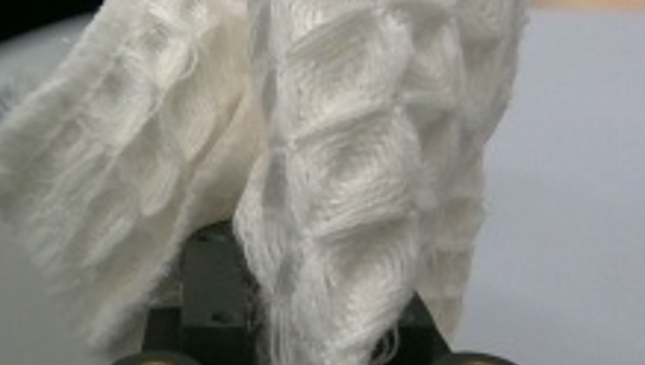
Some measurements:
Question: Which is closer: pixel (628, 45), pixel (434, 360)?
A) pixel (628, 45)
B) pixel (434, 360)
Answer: B)

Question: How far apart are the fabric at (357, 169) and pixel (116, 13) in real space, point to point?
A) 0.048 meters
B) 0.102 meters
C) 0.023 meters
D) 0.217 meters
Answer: A)

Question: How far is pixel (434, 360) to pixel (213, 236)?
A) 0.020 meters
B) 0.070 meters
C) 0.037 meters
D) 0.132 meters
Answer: C)

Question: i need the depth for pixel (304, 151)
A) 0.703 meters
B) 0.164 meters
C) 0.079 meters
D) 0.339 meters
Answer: C)

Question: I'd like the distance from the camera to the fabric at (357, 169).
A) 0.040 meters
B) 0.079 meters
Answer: B)

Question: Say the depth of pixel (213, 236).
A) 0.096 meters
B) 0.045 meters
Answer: A)

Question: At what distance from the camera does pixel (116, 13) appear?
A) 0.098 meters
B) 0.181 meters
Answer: A)

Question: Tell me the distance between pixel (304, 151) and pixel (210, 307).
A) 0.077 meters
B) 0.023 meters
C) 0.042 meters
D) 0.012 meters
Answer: B)

